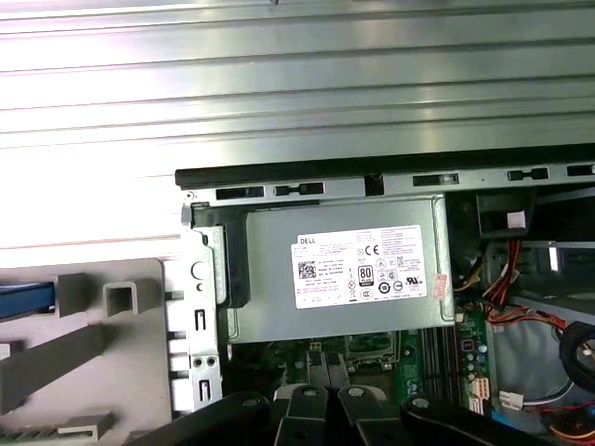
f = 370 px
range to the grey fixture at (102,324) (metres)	0.36
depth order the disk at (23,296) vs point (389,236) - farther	disk at (23,296)
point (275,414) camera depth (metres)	0.11
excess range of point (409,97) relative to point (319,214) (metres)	0.17
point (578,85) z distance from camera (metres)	0.39
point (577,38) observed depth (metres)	0.39
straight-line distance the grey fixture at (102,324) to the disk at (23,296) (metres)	0.09
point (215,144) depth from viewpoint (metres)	0.38
